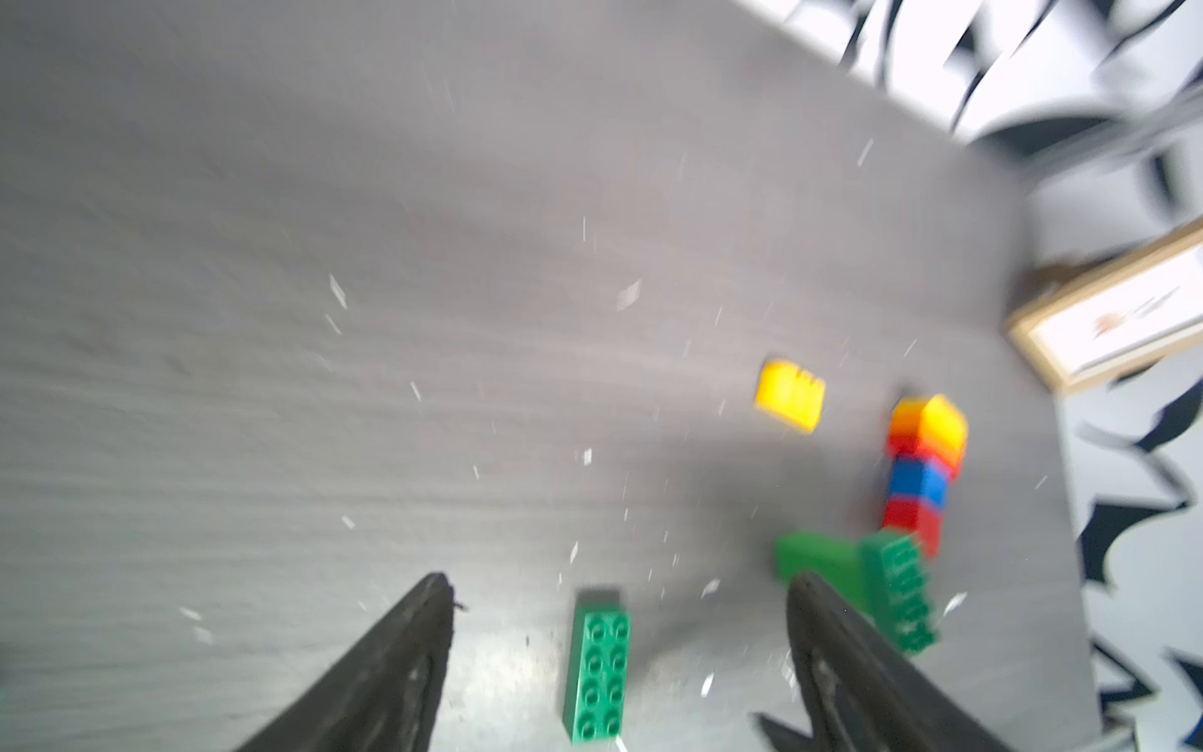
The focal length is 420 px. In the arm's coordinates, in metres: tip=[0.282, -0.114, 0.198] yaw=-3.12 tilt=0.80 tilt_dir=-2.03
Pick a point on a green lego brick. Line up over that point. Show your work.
Green lego brick: at (595, 693)
Where the gripper would land: (486, 514)
Error right in the image ≈ 0.065 m
Error up in the image ≈ -0.095 m
Image right, in the arm's axes = (cos(yaw), sin(yaw)) = (cos(-3.12), sin(-3.12)) = (-1.000, -0.022)
Image up, in the arm's axes = (-sin(yaw), cos(yaw)) = (0.022, -1.000)
Move = error right · image right + error up · image up = 0.065 · (-1.000, -0.022) + (-0.095) · (0.022, -1.000) = (-0.067, 0.094) m
Target = tip + move = (0.282, -0.114) + (-0.067, 0.094) = (0.215, -0.020) m
Distance to move = √((-0.067)² + 0.094²) = 0.115 m
Lined up to begin with (within 0.02 m)? 0.115 ≥ 0.02, so no
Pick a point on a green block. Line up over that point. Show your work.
Green block: at (808, 552)
Where the gripper would land: (486, 514)
Error right in the image ≈ 0.222 m
Error up in the image ≈ -0.032 m
Image right, in the arm's axes = (cos(yaw), sin(yaw)) = (cos(-3.12), sin(-3.12)) = (-1.000, -0.022)
Image up, in the arm's axes = (-sin(yaw), cos(yaw)) = (0.022, -1.000)
Move = error right · image right + error up · image up = 0.222 · (-1.000, -0.022) + (-0.032) · (0.022, -1.000) = (-0.223, 0.027) m
Target = tip + move = (0.282, -0.114) + (-0.223, 0.027) = (0.059, -0.087) m
Distance to move = √((-0.223)² + 0.027²) = 0.225 m
Lined up to begin with (within 0.02 m)? 0.225 ≥ 0.02, so no
